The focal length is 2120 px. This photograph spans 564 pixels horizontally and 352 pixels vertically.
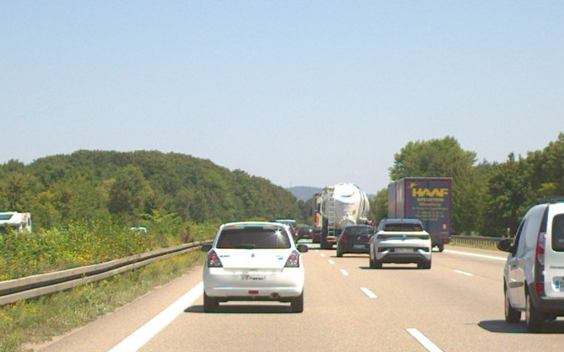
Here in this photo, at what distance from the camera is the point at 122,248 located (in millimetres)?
40073

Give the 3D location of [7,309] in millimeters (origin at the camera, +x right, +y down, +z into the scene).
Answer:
(-3308, 1599, 25555)

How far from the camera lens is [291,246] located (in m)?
34.8

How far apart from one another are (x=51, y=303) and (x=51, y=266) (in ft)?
10.2

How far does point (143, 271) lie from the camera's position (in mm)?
45710

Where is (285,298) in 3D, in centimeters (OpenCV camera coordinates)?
(5, 193, 3360)

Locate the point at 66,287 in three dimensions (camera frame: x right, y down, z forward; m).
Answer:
(-3.18, 1.65, 31.34)

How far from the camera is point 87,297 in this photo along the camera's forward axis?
108 ft

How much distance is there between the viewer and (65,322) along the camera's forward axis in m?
29.3

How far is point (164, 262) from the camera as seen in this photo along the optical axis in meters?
52.5

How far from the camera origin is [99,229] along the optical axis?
44277mm

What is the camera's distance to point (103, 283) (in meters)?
34.6

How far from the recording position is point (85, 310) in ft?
105
